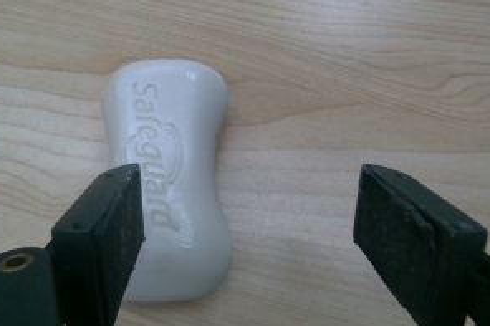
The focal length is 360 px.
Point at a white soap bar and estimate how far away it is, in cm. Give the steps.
Pixel: (164, 96)
Edges: (163, 60), (171, 299)
Span in the image = √((171 − 163)² + (299 − 60)²) = 239 px
Real span ≈ 8.9 cm
Distance from the camera = focal length × real span ÷ span in the image = 360 × 8.9 ÷ 239 = 13.4 cm
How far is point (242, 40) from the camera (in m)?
0.177
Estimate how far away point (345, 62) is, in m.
0.171
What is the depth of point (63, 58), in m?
0.176
